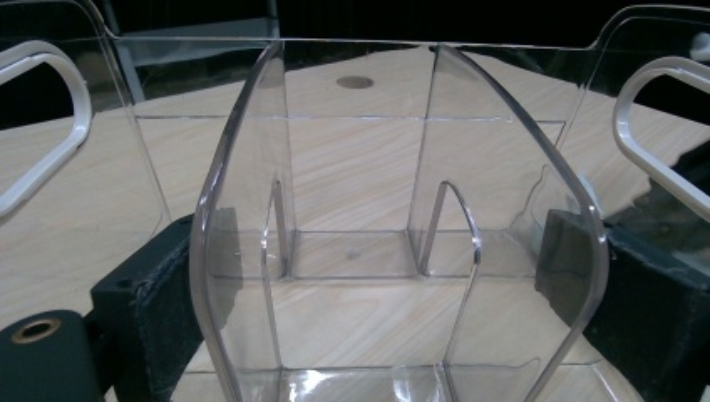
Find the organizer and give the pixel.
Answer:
(402, 210)

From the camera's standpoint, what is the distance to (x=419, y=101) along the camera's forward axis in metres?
0.18

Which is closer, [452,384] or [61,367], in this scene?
[61,367]

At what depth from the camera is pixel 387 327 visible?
0.20m

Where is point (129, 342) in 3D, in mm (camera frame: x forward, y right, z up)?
(54, -34, -21)

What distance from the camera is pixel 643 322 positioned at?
0.200 feet

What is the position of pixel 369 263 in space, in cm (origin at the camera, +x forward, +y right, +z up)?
(23.3, 0.9, -4.0)

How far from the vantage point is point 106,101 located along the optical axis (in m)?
0.16

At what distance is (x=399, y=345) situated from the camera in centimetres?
18.9

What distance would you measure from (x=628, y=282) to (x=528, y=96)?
125 mm

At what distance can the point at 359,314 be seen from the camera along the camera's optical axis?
20.3cm

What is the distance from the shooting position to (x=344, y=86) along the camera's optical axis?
0.18 metres

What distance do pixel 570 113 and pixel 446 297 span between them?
0.12m

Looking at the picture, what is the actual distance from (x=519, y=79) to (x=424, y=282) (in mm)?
124

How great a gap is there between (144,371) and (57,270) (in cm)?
20.7

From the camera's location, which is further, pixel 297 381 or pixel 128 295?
pixel 297 381

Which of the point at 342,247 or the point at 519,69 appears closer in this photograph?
the point at 519,69

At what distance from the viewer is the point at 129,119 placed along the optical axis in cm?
17.2
